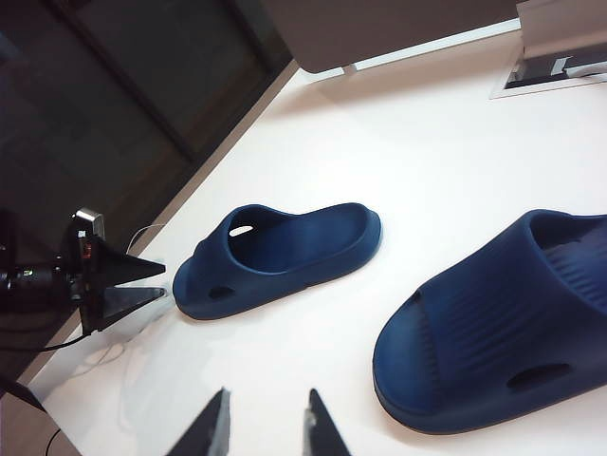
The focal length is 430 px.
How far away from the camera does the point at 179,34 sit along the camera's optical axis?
3017 millimetres

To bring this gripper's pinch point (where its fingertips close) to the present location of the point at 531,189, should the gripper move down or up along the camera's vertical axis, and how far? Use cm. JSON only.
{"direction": "up", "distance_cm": 7.1}

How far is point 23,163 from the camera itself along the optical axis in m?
2.428

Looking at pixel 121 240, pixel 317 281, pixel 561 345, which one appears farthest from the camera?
pixel 121 240

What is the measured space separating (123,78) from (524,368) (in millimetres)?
3002

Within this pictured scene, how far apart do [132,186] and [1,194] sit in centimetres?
72.5

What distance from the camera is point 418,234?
1.400 ft

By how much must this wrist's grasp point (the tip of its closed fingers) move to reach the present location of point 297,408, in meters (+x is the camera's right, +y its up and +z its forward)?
(-0.001, -0.115, 0.266)

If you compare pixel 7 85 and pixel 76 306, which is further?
pixel 7 85

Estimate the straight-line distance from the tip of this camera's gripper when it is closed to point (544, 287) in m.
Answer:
0.199

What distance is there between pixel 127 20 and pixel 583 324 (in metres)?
3.157

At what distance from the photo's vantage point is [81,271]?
0.480 m

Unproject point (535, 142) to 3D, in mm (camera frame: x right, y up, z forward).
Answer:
(223, 83, 428)

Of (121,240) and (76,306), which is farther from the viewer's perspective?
(121,240)

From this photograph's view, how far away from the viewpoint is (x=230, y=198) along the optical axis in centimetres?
70.8

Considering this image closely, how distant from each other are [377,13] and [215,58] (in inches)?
112.02

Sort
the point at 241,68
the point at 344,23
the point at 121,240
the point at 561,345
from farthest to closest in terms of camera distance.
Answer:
the point at 241,68 > the point at 121,240 > the point at 344,23 > the point at 561,345

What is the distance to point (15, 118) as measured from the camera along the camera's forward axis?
2.385m

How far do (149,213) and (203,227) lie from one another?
95.61 inches

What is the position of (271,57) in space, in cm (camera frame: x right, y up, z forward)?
(-30.5, 138.5, 354.5)

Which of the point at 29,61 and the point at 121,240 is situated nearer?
the point at 29,61

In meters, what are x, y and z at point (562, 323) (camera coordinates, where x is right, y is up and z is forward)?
(0.134, -0.051, 0.228)

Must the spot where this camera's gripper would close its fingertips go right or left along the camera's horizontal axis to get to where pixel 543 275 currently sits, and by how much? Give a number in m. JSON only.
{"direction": "right", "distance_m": 0.140}

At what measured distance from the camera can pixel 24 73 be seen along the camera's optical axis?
2.400m

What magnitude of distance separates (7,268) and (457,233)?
1.530 feet

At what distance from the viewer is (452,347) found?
273mm

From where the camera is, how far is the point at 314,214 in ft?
1.623
